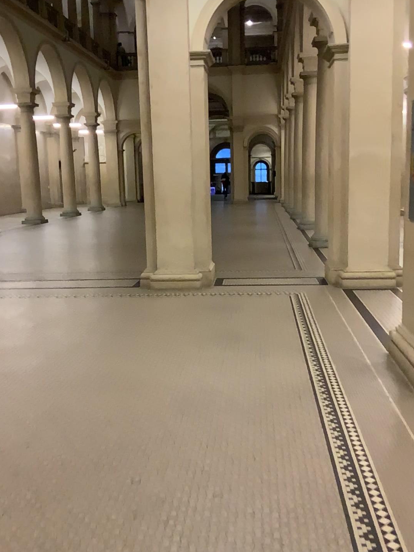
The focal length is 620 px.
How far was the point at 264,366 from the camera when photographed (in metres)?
4.92

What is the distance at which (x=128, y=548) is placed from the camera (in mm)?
2625

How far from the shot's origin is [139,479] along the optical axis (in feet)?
10.6

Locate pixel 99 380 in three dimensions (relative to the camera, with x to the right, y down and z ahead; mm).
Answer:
(-811, 788, 4657)

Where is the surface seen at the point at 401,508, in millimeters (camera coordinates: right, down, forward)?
(898, 1076, 2871)

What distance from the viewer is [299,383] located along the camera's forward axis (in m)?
4.54

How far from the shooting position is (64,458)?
3454mm

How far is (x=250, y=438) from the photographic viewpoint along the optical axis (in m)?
3.68

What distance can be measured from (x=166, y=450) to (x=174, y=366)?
1.43 m

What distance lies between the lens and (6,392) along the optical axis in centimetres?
444

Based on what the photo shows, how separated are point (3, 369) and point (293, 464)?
262 cm

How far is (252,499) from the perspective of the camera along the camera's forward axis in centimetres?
300

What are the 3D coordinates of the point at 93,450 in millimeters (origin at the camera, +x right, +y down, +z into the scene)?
(-651, 999, 3555)

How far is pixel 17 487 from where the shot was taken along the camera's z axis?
3147 millimetres
